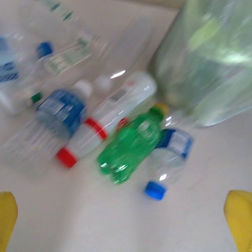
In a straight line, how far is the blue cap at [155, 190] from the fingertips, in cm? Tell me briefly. 23.5 cm in a straight line.
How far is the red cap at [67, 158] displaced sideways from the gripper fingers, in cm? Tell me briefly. For the red cap at [67, 158]: 7.3 cm to the left.
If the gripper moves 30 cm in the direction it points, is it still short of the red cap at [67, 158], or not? no
